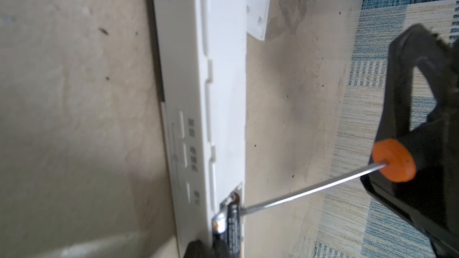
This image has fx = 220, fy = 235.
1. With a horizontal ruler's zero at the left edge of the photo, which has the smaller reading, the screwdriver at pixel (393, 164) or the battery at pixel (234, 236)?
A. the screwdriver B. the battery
B
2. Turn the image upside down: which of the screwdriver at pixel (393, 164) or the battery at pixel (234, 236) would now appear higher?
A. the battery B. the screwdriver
A
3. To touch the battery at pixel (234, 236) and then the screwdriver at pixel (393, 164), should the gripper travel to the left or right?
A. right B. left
A
